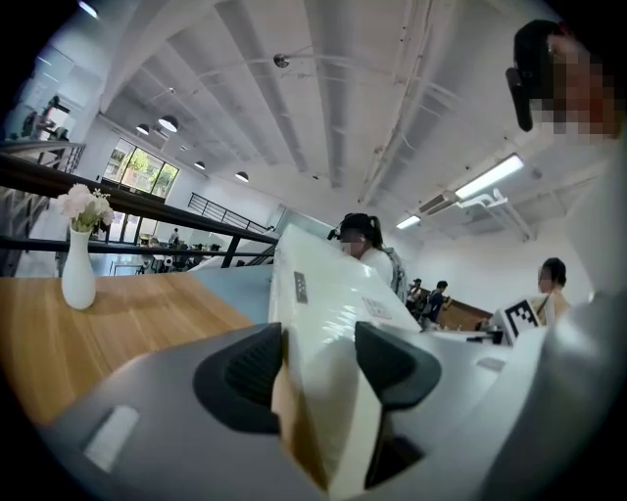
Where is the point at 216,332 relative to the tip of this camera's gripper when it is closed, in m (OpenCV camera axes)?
(-0.330, 0.214, 0.278)

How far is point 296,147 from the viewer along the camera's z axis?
408.2 centimetres

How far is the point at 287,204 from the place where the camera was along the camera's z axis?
18.867 feet

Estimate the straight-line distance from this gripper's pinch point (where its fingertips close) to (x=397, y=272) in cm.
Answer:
85.5

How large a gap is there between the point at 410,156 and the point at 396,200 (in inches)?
72.79

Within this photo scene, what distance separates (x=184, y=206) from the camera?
5963 mm

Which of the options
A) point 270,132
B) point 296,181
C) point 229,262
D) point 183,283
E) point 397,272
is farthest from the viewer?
point 296,181

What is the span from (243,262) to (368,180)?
3.970 m

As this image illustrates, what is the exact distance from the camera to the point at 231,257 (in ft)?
3.789

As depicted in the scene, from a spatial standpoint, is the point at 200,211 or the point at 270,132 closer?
the point at 270,132

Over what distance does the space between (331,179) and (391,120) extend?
294.6cm

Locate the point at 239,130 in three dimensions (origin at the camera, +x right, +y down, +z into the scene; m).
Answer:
(-2.469, -3.848, 3.705)

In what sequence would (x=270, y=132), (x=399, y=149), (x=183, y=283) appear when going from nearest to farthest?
1. (x=183, y=283)
2. (x=399, y=149)
3. (x=270, y=132)

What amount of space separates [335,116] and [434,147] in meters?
1.923

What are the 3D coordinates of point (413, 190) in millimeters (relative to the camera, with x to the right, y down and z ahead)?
(2426, -1473, 3150)

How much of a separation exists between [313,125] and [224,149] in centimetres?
440.7

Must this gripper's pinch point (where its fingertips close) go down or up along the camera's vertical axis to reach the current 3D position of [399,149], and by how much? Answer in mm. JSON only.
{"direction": "up", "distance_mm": 1981}

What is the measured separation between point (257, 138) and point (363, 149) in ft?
11.743

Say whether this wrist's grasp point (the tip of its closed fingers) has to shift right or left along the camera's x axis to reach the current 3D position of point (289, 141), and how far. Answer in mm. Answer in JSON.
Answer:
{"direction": "left", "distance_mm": 793}

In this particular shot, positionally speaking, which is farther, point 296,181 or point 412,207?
point 296,181

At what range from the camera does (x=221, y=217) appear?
5975mm

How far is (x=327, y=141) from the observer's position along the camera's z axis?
300.0 cm

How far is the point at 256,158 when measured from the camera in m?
5.502

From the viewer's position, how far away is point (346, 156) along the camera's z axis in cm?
345.4

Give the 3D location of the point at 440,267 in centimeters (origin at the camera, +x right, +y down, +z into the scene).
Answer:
(361.2, 53.0, 356.0)

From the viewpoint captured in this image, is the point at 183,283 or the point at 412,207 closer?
the point at 183,283

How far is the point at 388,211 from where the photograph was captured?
4.987 meters
